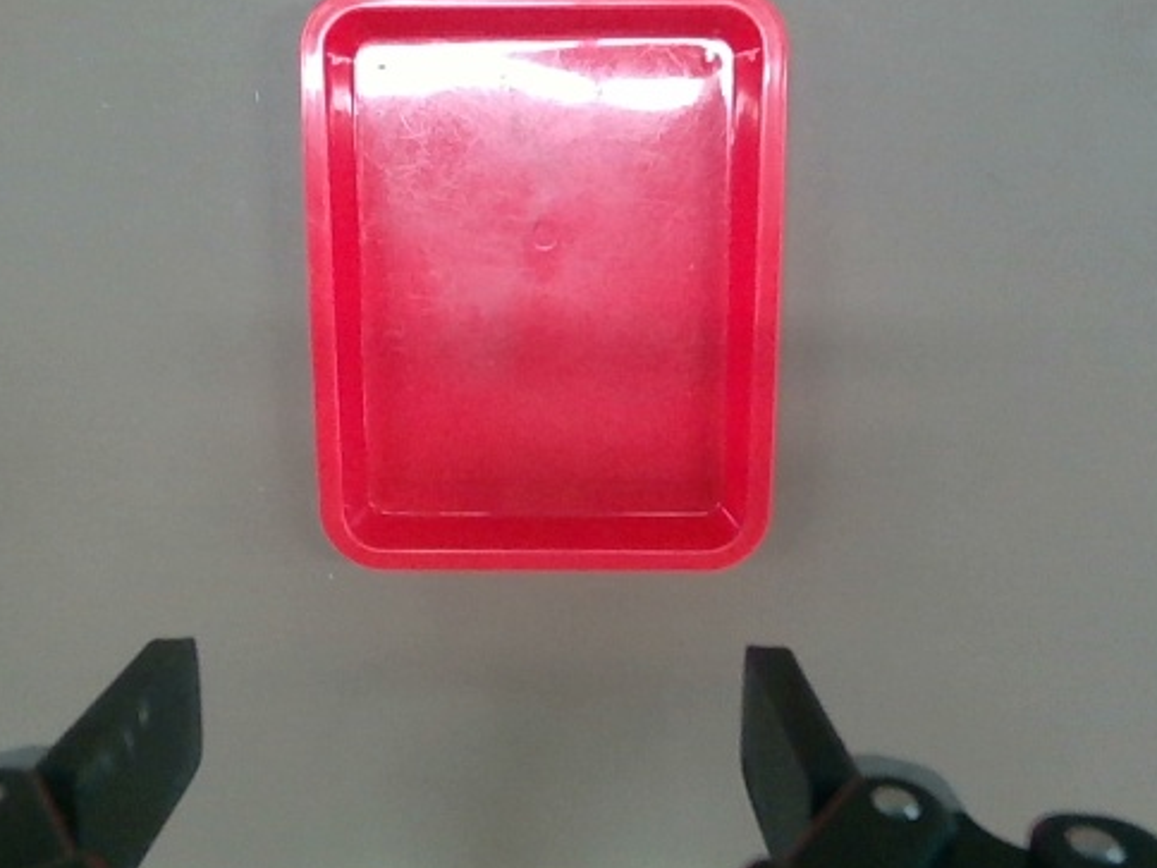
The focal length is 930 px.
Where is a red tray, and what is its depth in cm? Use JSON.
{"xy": [548, 159], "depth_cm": 53.5}
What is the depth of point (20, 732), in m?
0.603
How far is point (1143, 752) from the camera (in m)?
0.589
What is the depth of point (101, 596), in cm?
58.7
